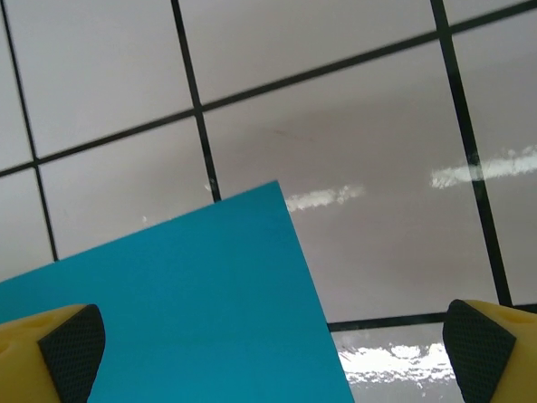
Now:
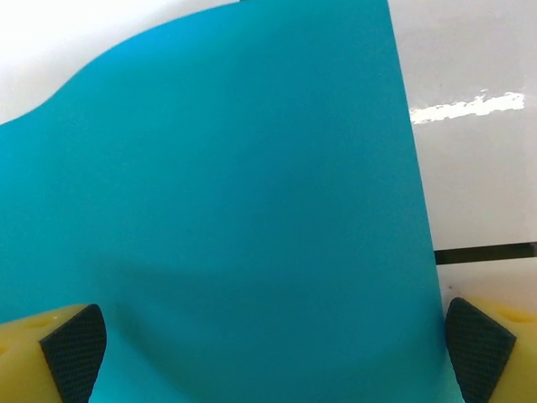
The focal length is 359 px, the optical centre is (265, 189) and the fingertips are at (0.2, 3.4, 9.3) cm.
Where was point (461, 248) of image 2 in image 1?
[345, 321]
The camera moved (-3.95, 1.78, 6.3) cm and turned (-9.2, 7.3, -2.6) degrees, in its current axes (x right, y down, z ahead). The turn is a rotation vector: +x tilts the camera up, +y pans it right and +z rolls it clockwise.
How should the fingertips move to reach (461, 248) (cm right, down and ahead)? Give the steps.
Match in image 1: (345, 321)
Lens distortion: small
Corrected for the turn = (345, 321) rotated by (9.2, -7.3, 2.6) degrees = (291, 259)
Parallax in x = 291 − 461 = -170 px
Pixels from centre = 291 − 265 = 26 px
Depth = (focal length × move right − pixels from centre × move ahead) / parallax = (359 × (-3.95) − 26 × 6.3) / (-170) = (-1418.05 − 163.8) / (-170) = -1581.85 / (-170) = 9.3 cm
Right of the camera = (x − centre x) × depth / focal length = (461 − 265) × 9.3 / 359 = 5.1 cm
Down from the camera = (y − centre y) × depth / focal length = (248 − 189) × 9.3 / 359 = 1.5 cm
From the fingertips = (right, down, depth) − fingertips = (5.1, 1.5, 9.3) − (0.2, 3.4, 9.3) = (4.9, -1.9, 0.0) cm
If I closed now, would that point be between the fingertips? maybe
